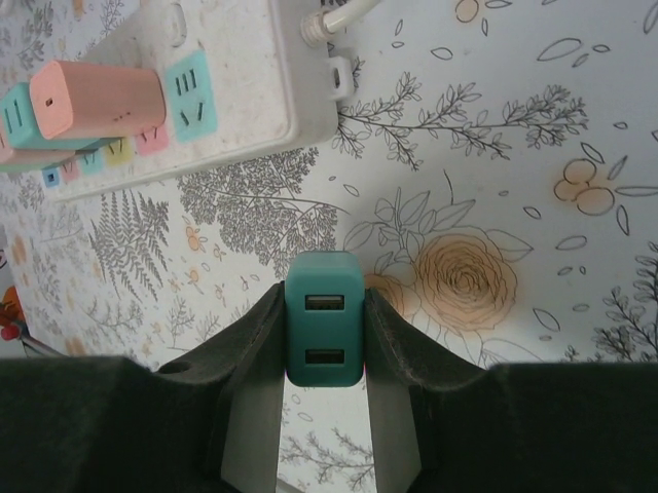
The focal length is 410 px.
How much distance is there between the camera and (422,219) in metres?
0.156

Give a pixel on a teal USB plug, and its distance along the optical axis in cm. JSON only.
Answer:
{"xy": [325, 318], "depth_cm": 12.9}

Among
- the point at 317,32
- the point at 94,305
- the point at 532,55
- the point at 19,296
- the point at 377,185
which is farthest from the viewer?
the point at 19,296

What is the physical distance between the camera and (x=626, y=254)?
0.117 meters

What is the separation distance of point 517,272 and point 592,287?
0.022 metres

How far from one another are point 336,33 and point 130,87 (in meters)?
0.096

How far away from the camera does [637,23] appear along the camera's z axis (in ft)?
0.342

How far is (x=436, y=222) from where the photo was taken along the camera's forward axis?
15.3cm

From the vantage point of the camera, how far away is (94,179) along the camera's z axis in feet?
0.874

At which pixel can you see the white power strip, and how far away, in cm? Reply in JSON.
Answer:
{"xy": [247, 72], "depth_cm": 15.3}

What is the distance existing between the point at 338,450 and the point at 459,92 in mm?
190

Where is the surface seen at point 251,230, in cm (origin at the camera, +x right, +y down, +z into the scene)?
(-4.4, -0.8, 22.4)

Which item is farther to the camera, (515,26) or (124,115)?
(124,115)

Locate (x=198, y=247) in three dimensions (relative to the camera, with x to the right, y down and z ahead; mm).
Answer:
(-85, 1, 261)

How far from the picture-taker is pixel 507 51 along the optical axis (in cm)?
12.4

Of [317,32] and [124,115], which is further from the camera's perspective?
[124,115]

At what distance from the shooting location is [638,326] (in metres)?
0.120

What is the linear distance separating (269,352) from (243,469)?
0.074ft

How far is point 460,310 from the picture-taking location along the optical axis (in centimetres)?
15.6
